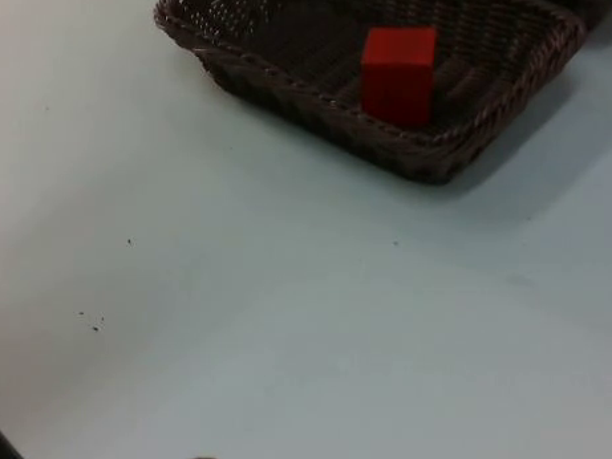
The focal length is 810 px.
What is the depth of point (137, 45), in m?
0.717
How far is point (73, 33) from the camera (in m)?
0.737
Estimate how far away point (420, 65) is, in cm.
55.7
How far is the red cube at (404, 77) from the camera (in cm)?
54.8
